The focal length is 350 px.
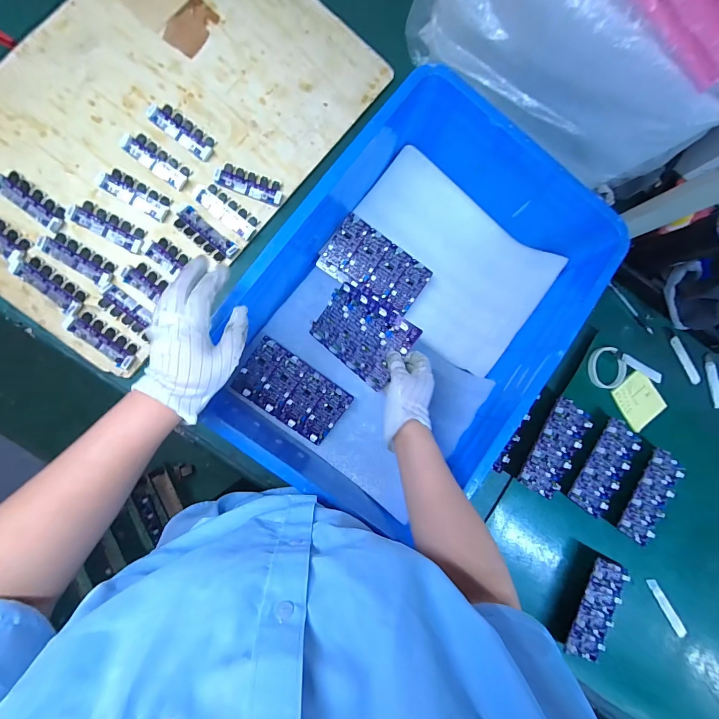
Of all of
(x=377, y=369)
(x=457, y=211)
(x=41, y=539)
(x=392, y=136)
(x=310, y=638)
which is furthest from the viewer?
(x=457, y=211)

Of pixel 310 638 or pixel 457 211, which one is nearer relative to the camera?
pixel 310 638

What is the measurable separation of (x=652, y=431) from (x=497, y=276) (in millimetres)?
645

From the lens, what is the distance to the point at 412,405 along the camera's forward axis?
18.13 inches

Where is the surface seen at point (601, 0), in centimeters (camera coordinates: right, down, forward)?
(29.5, -43.7, 42.4)

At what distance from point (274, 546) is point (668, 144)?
0.737 metres

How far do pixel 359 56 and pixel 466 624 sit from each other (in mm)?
936

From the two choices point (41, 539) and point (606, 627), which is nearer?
point (41, 539)

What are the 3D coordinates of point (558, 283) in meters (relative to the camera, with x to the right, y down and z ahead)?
(0.370, -0.141, 0.649)

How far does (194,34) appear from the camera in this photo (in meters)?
0.662

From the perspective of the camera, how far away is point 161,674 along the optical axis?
0.184 meters

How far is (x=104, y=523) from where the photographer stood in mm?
320

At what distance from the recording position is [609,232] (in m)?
0.561

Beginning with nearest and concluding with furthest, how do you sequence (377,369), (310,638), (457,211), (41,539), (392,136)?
(310,638), (41,539), (377,369), (392,136), (457,211)

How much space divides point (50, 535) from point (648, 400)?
3.382 feet

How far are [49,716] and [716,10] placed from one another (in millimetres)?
828

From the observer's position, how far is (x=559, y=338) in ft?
1.790

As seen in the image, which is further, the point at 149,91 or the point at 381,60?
the point at 381,60

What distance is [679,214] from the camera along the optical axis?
0.621 meters

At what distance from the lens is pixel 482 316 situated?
68.0cm

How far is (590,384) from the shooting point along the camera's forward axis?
0.752 m

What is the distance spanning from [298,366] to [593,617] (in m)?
0.768

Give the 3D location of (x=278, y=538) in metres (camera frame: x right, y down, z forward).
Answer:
(-0.072, 0.159, 0.308)
